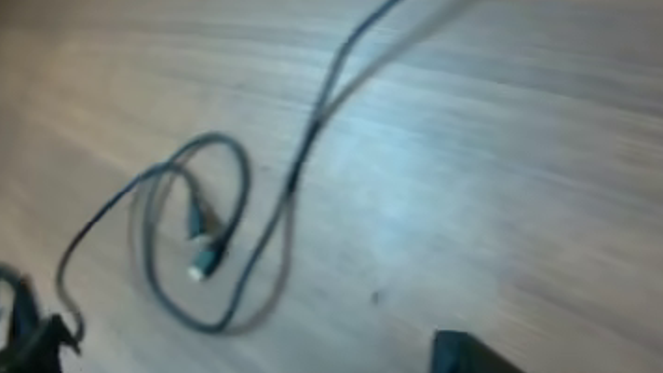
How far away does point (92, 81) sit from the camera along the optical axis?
632 millimetres

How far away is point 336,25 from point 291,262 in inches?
6.79

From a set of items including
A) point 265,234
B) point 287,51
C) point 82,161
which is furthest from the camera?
point 82,161

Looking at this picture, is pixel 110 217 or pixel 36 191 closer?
pixel 110 217

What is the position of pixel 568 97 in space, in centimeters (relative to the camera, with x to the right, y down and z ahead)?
(12.2, -4.7, 32.8)

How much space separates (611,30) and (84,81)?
1.728 ft

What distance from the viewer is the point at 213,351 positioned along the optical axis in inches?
17.04

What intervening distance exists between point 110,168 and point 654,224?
17.78 inches

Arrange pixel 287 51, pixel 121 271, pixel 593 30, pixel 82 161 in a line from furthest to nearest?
1. pixel 82 161
2. pixel 121 271
3. pixel 287 51
4. pixel 593 30

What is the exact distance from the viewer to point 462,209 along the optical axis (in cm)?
34.8

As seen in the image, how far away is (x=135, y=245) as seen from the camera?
0.515m

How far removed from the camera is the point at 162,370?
0.458 metres

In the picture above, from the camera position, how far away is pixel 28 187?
65.9 cm

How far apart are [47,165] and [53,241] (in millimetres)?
100

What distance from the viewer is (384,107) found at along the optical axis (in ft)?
1.298

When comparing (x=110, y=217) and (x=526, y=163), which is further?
(x=110, y=217)

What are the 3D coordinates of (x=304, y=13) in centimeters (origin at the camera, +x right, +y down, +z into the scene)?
(-2.2, -13.3, 46.0)

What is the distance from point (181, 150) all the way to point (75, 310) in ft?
0.615

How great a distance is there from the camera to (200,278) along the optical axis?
45.6 centimetres

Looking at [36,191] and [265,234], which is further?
[36,191]

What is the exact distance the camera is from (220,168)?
472 millimetres

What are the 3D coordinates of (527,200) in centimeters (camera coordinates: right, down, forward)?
(10.0, 0.7, 33.0)

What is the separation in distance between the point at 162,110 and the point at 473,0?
11.62 inches
